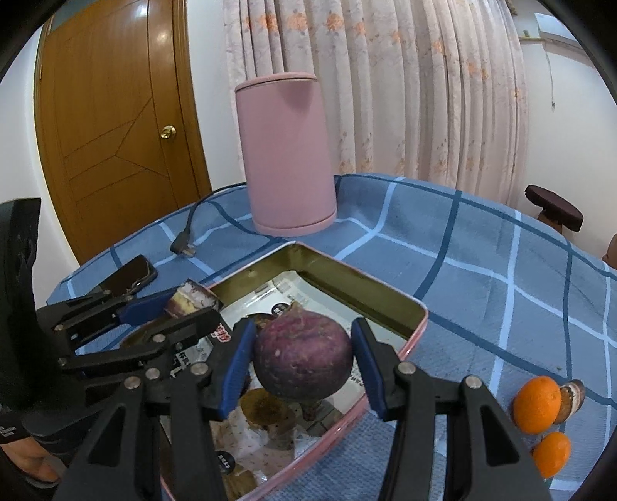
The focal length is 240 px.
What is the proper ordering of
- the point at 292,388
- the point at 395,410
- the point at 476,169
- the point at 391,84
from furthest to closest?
the point at 476,169
the point at 391,84
the point at 292,388
the point at 395,410

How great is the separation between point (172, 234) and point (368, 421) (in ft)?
1.214

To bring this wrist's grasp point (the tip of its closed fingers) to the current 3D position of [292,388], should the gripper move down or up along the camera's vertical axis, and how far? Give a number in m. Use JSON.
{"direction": "down", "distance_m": 0.017}

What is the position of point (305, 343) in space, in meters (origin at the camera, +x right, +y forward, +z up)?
(0.002, 0.096, -0.034)

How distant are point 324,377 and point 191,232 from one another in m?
0.333

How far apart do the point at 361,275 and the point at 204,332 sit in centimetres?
12.6

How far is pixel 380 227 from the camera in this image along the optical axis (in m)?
0.338

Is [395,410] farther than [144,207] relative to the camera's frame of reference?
No

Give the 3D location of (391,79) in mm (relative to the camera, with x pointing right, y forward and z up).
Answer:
(430, 808, 882)

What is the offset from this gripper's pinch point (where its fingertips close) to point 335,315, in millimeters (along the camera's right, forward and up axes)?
(30, 82, -11)

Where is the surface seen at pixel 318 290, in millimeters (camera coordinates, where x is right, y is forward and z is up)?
(18, 239, -27)

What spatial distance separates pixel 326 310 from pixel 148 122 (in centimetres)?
103.3

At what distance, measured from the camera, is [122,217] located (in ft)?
2.753

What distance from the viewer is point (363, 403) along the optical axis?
0.105 metres

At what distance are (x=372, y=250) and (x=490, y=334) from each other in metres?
0.178

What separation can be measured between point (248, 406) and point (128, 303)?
0.361 feet

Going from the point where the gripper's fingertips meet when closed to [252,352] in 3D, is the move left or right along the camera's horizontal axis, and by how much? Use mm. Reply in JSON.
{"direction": "left", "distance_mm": 25}

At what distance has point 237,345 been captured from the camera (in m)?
0.092

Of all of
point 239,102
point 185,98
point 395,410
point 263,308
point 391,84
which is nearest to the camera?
point 395,410

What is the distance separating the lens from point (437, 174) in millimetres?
1107

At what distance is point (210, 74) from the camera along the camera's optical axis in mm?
674

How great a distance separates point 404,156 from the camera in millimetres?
1040

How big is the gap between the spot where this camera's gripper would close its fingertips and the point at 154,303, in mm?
108

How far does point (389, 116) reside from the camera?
925 mm

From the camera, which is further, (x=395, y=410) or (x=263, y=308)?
(x=263, y=308)

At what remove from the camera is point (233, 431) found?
0.129 metres
